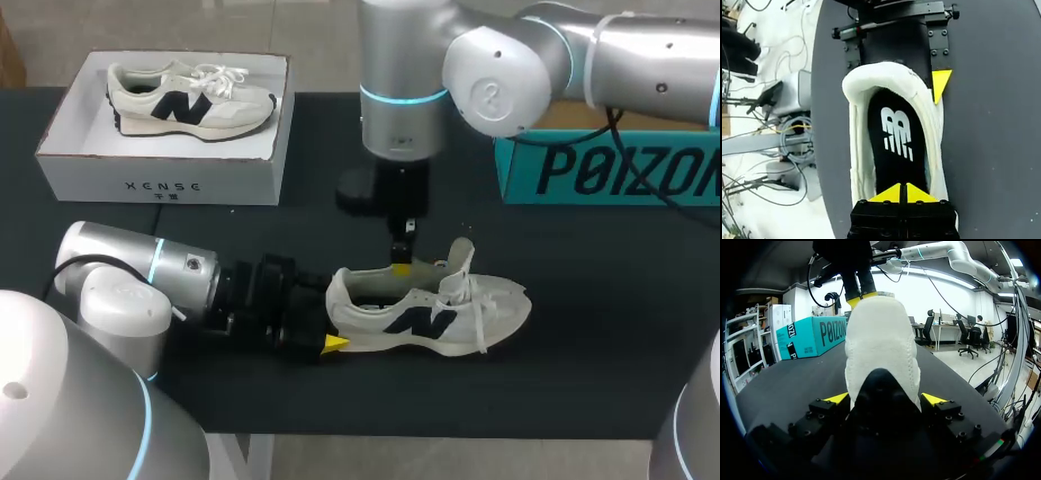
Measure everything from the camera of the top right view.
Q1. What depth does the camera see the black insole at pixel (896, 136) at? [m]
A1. 0.175 metres

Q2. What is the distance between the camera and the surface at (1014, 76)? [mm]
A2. 161 millimetres

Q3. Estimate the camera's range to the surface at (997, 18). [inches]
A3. 6.5 inches

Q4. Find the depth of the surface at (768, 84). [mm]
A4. 1466 millimetres

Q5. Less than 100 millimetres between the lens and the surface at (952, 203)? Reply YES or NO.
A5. NO

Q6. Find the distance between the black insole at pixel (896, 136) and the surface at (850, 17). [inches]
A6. 8.3 inches

